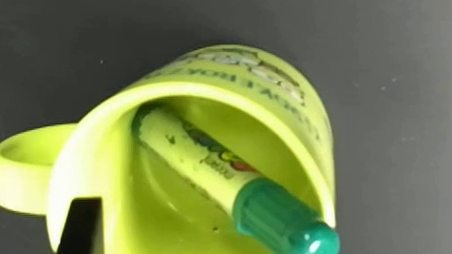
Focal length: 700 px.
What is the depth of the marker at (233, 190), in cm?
21.5
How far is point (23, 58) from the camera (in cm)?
30.8
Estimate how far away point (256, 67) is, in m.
0.239
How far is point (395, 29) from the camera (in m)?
0.269
